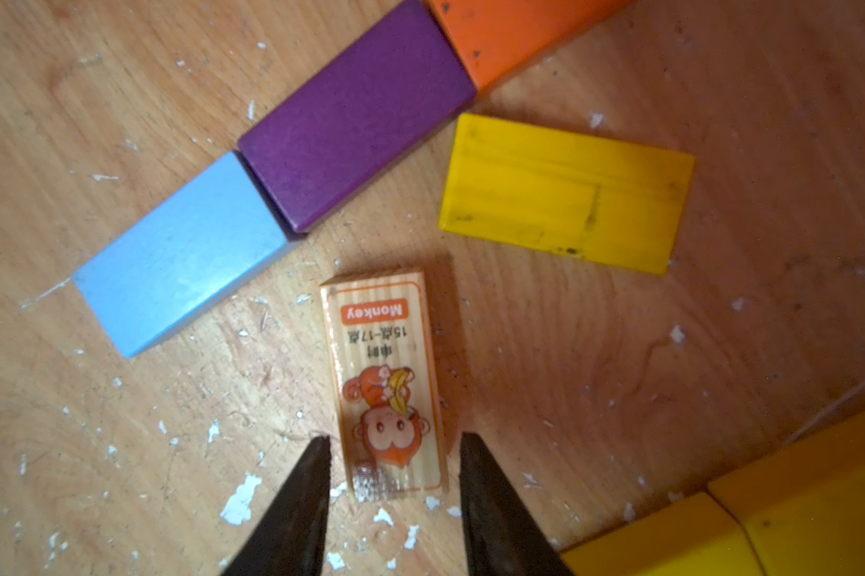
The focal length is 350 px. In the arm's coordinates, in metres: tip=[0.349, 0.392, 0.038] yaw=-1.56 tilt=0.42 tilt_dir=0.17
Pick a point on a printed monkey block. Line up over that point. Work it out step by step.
Printed monkey block: at (382, 384)
Going straight down, the gripper lands at: (401, 448)
Offset right in the picture: about -0.006 m
Offset up in the picture: about 0.017 m
Picture right, in the arm's axes = (cos(yaw), sin(yaw)) = (cos(-1.56), sin(-1.56)) = (0.011, -1.000)
Picture up, in the arm's axes = (-sin(yaw), cos(yaw)) = (1.000, 0.011)
Move = offset right * picture right + offset up * picture up = -0.006 * (0.011, -1.000) + 0.017 * (1.000, 0.011) = (0.017, 0.006) m
Goal = tip + move = (0.349, 0.392) + (0.017, 0.006) = (0.366, 0.398) m
Length of the move = sqrt(0.017^2 + 0.006^2) = 0.018 m
Lined up already (within 0.02 m)? 0.018 < 0.02, so yes
